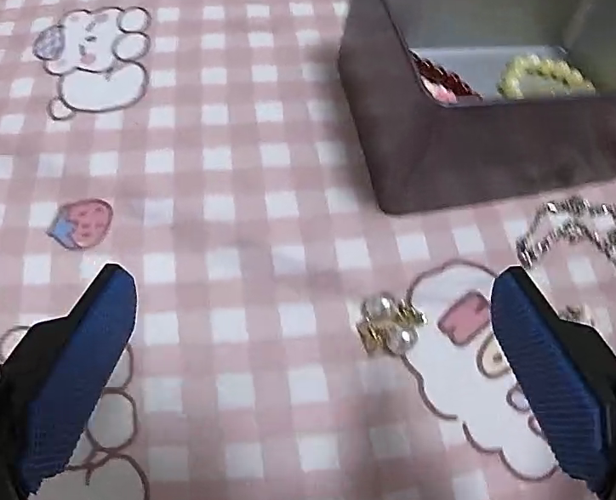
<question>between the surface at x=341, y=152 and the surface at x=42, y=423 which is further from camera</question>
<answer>The surface at x=341, y=152.</answer>
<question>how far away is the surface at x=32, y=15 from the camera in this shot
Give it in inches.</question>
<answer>9.6 inches.</answer>
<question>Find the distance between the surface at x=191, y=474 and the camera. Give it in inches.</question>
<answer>6.3 inches.</answer>
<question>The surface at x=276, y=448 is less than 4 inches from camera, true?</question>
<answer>No.</answer>
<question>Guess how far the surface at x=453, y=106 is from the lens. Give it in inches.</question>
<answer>5.9 inches.</answer>
